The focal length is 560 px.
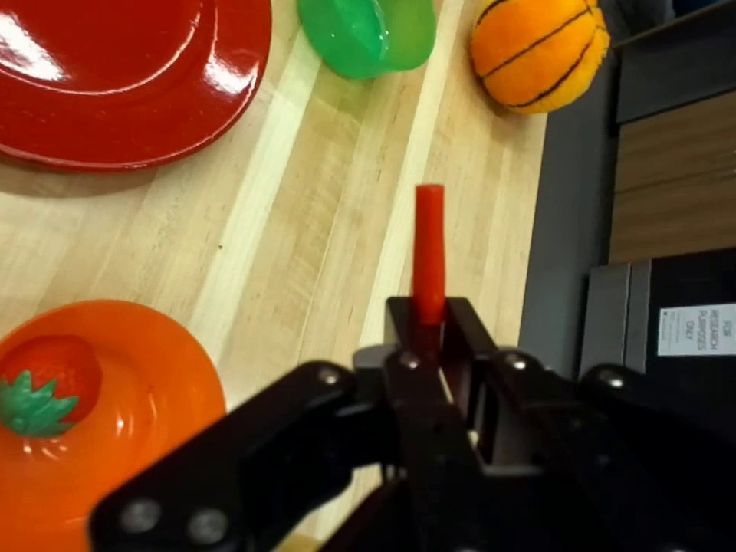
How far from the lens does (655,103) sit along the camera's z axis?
108.90 inches

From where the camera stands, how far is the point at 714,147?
2.42 meters

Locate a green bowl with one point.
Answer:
[367,34]

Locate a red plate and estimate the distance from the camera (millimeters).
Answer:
(91, 129), 279 millimeters

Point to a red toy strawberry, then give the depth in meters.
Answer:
(80, 372), 0.231 meters

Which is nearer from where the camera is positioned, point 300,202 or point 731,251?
point 300,202

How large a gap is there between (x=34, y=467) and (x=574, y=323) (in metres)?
2.30

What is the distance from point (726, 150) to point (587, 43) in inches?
89.55

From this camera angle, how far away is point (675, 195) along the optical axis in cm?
241.7

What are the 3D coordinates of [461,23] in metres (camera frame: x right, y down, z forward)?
(0.092, -0.251, 0.566)

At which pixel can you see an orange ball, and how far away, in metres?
[540,50], 0.500 metres

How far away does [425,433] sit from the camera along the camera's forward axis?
9.5 cm

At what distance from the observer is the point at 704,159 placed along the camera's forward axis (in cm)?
241.1

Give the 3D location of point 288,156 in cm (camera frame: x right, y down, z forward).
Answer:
(-5.5, -8.3, 38.7)

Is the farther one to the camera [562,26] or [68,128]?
[562,26]

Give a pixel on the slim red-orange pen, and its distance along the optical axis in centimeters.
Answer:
(430, 244), 16.0 centimeters

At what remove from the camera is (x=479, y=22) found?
1.748 ft

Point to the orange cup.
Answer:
(136, 414)

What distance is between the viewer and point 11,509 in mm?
236

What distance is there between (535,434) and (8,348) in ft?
0.70

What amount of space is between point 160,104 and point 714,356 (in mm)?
2083

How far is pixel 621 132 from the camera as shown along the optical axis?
2807 mm
